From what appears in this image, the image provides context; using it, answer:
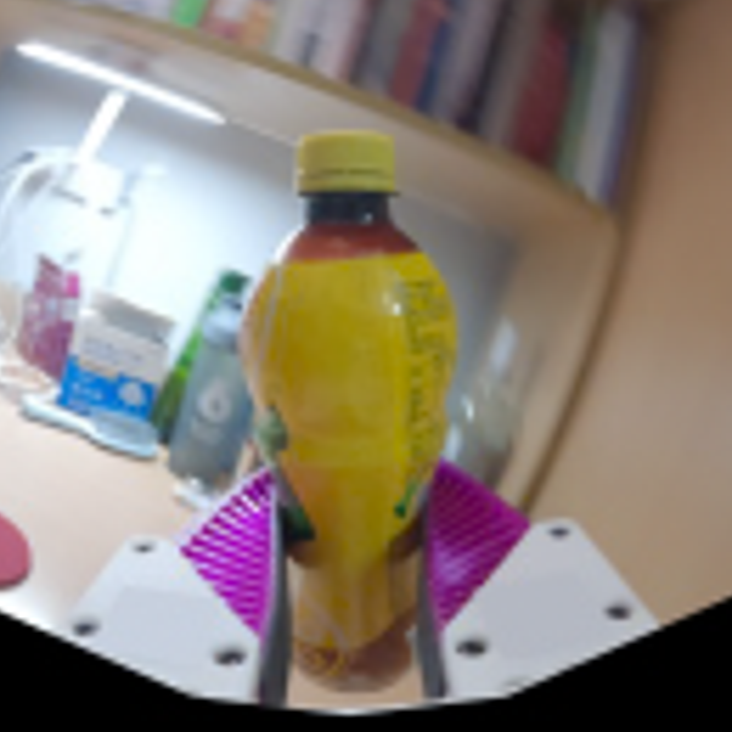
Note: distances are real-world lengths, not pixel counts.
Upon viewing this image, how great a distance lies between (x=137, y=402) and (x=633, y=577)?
58.1cm

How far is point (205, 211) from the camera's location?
2.534 feet

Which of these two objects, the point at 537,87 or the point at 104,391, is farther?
the point at 104,391

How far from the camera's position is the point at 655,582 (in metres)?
0.311

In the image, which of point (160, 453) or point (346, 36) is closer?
point (346, 36)

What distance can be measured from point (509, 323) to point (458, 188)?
0.737 ft

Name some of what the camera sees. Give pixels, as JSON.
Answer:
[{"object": "bottle", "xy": [351, 402]}]

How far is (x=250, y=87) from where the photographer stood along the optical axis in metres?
0.474

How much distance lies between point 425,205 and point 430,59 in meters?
0.350

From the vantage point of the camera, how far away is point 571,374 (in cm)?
51.8

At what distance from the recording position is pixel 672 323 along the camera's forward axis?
397 millimetres

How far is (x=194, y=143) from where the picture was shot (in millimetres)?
749

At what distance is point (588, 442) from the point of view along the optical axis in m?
0.477

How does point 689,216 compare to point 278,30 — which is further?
point 278,30

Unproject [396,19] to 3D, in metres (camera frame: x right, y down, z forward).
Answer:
(0.039, -0.387, 0.456)

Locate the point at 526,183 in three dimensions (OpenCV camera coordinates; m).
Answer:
(0.170, -0.185, 0.469)

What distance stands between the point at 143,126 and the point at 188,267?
272 mm

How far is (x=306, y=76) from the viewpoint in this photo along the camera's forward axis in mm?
420
